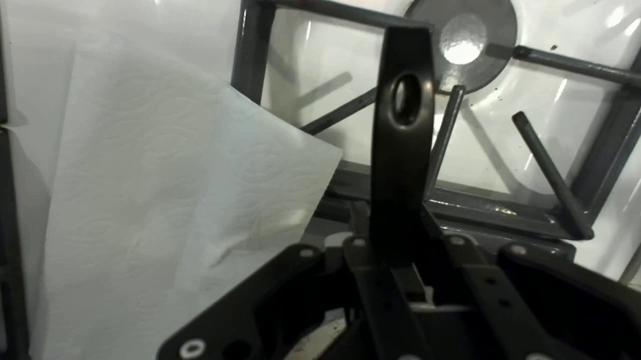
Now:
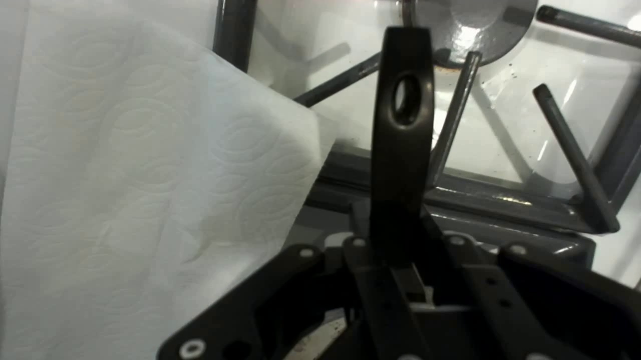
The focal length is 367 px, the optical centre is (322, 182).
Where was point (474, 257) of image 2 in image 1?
on the gripper
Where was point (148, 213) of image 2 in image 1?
[174, 225]
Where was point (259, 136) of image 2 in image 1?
[273, 160]
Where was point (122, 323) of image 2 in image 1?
[151, 322]
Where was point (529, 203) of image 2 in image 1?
[513, 213]
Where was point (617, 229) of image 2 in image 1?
[591, 236]
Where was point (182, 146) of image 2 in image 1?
[204, 166]
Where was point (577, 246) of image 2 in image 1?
[558, 251]
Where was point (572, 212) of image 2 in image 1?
[552, 221]
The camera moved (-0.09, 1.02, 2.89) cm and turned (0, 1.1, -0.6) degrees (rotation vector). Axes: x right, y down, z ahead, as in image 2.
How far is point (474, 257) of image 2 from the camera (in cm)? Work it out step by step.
In image 1: it moves with the camera, so can't triangulate
Depth ≈ 11.7 cm
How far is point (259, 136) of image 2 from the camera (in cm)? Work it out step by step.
In image 1: (273, 160)
Lens distortion: small
With the camera's turn undone = (273, 160) rotated by (0, -1.1, 0.6) degrees = (266, 159)
Parallax in y = 159 - 136 = 23 px
Pixels from centre = 159 - 182 = -23 px
Depth = (focal length * move down - pixels from centre * move ahead) / parallax = (367 * 1.02 - (-23) * 2.89) / 23 = (374.34 - (-66.47)) / 23 = 440.81 / 23 = 19.2 cm
